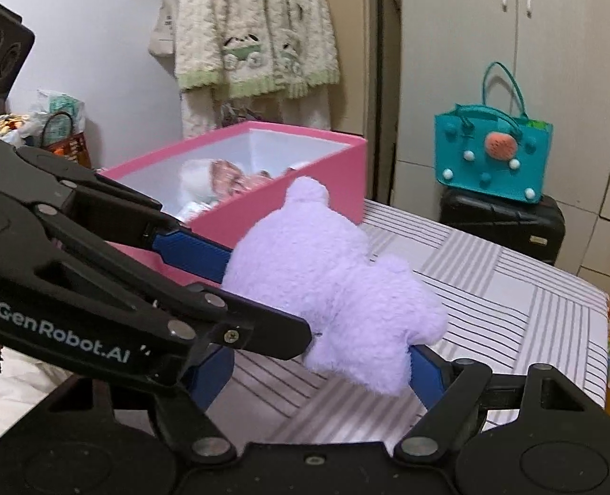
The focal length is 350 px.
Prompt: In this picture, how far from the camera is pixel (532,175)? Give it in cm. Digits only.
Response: 71.6

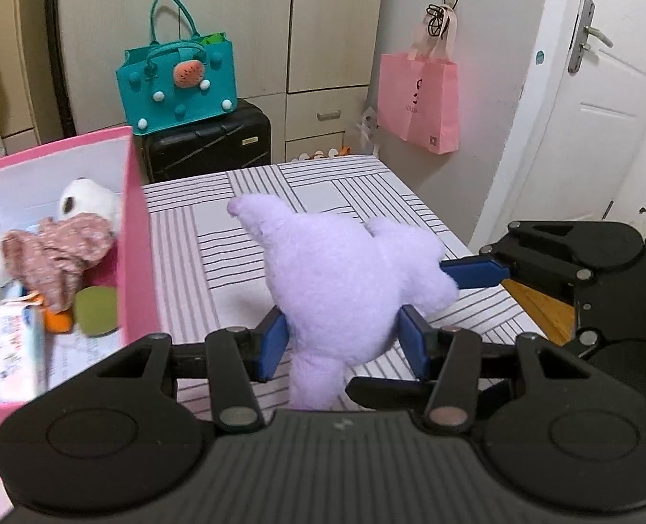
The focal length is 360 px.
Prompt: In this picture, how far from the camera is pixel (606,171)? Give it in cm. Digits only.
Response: 103.9

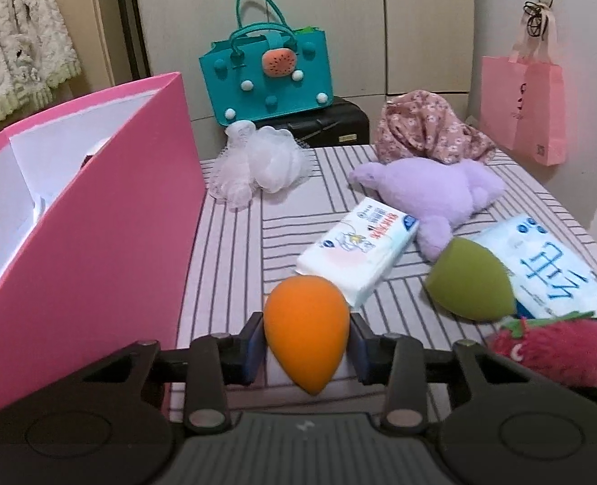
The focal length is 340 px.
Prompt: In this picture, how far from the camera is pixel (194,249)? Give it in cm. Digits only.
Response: 22.8

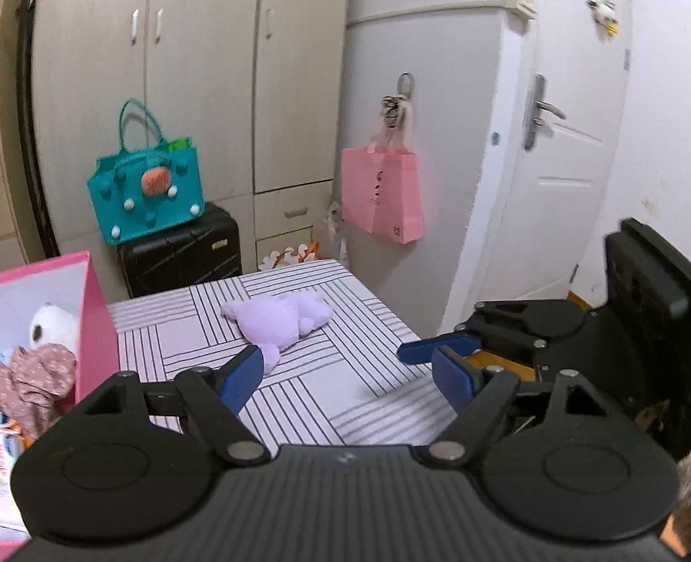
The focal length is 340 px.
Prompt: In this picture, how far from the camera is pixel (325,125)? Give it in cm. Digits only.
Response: 115.2

